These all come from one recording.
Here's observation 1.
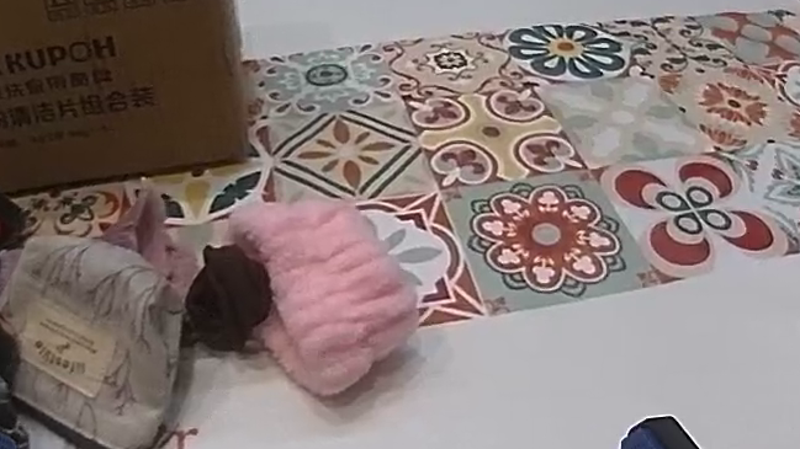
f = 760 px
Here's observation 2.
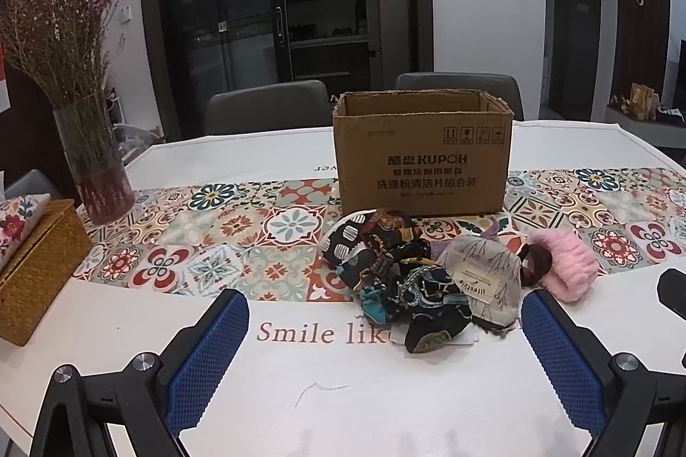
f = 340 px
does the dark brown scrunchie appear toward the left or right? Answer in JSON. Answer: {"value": "right"}
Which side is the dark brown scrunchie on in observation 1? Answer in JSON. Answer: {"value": "left"}
